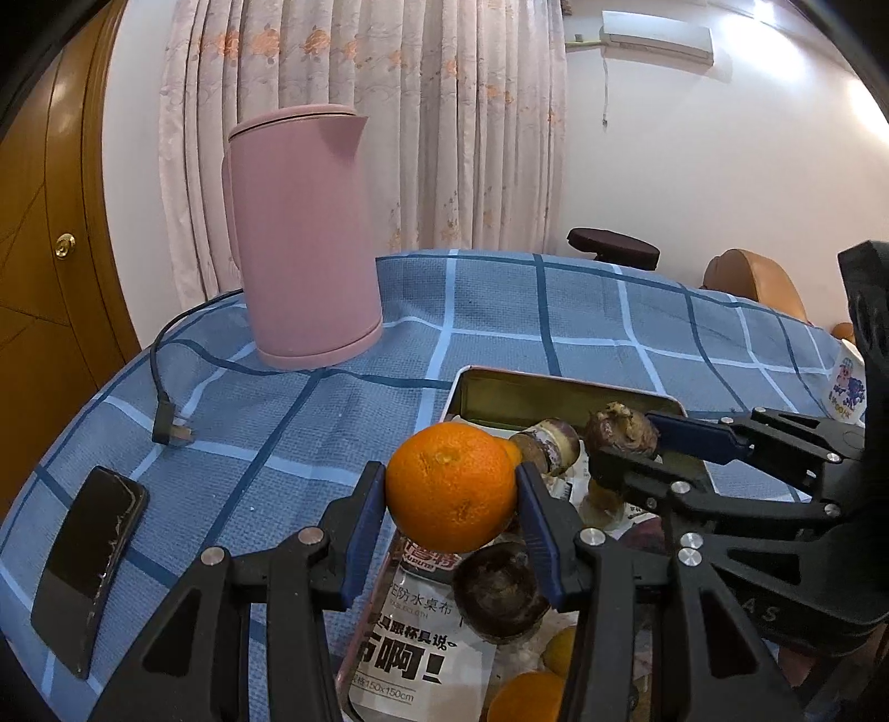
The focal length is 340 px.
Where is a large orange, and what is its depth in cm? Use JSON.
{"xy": [452, 475], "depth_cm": 10.1}
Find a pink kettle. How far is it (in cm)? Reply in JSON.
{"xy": [298, 219], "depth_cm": 22.4}
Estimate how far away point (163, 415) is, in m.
0.190
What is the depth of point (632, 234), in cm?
211.0
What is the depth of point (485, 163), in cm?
142.3
